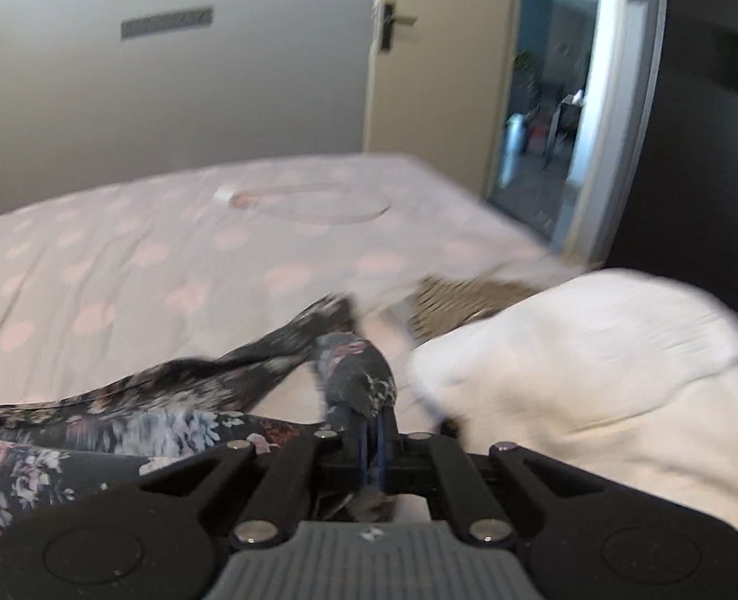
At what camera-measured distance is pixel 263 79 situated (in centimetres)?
156.1

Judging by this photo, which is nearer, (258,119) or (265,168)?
(265,168)

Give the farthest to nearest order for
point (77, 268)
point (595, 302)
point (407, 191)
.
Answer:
1. point (407, 191)
2. point (77, 268)
3. point (595, 302)

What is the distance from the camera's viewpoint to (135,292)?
51.2 centimetres

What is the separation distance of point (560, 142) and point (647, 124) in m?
2.491

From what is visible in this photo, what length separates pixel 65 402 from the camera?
33.0 centimetres

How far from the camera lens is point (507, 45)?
1741 millimetres

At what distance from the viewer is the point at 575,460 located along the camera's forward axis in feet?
0.737

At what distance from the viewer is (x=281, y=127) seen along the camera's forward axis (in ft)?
5.593

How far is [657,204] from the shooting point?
120.9 centimetres

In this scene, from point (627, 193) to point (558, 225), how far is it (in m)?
1.230

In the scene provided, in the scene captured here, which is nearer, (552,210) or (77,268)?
(77,268)

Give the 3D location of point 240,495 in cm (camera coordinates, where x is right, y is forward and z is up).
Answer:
(-2.7, 7.2, -4.0)

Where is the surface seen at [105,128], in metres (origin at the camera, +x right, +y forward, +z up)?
(-1.200, 1.401, 0.795)

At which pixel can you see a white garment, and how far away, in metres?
(595,366), 0.272 metres

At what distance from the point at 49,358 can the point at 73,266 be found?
24.7 cm

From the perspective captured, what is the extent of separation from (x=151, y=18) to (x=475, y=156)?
1815 millimetres

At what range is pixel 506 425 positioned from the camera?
0.896 ft
